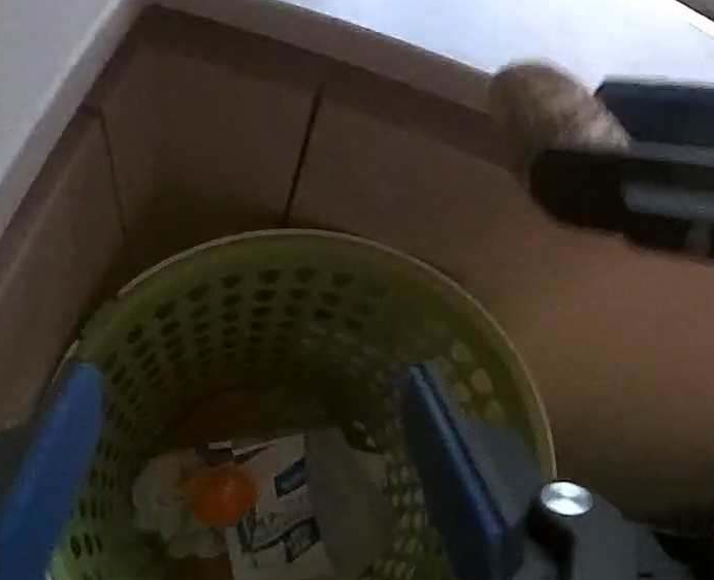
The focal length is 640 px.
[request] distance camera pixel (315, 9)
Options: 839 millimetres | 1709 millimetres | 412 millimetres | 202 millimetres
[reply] 202 millimetres
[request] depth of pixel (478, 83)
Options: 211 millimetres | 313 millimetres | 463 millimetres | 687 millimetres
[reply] 211 millimetres
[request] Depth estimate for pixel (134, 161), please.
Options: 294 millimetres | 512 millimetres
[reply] 294 millimetres
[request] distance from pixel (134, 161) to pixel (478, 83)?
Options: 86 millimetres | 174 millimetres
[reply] 174 millimetres
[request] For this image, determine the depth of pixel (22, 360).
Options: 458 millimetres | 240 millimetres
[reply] 240 millimetres
